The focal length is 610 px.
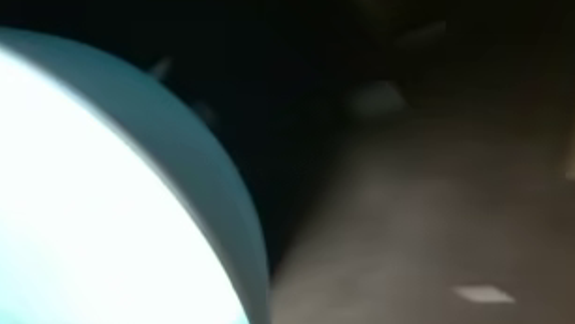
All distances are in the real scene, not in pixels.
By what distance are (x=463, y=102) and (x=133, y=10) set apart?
0.07 m

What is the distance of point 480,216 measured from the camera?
0.434 ft

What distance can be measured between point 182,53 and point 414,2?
0.05 metres

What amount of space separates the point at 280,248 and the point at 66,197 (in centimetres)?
4.9

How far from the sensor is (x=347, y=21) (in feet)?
0.40

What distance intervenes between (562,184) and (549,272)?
0.068 ft

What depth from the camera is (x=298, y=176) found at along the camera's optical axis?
13.4 centimetres

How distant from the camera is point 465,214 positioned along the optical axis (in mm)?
133

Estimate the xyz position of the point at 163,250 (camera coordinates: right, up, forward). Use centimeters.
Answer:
(-2.7, -1.9, 13.3)

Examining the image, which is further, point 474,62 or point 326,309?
point 326,309

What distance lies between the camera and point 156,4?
125 millimetres

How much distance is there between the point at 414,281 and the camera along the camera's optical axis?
0.457ft

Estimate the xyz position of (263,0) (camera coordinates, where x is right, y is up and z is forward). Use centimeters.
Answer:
(-0.5, 3.2, 12.2)

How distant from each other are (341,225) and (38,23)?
80 millimetres

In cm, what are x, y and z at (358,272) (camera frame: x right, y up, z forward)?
(1.6, -2.5, 14.0)

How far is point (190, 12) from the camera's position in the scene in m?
0.12

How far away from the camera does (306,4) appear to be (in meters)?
0.12

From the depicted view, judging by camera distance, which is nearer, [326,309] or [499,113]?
[499,113]

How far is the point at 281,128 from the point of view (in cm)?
13.1
